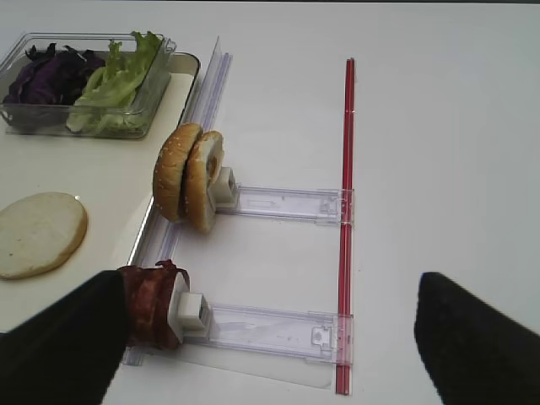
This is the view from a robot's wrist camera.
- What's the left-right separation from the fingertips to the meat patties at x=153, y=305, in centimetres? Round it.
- left by 7 cm
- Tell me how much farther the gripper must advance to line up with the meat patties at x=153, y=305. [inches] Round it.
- 5 in
